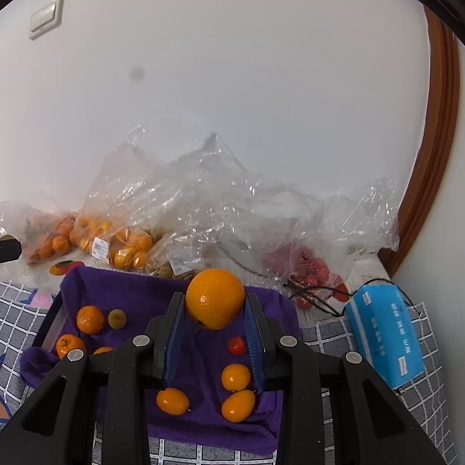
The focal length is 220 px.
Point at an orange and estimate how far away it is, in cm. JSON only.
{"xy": [215, 293], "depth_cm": 10.7}
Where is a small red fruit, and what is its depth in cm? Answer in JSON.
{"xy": [235, 344], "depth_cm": 24.6}
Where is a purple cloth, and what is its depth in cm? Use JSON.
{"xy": [143, 297], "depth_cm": 30.9}
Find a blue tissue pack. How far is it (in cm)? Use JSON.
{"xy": [382, 328], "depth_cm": 20.3}
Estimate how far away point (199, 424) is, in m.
0.183
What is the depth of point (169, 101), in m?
0.297
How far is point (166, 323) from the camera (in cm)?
8.6
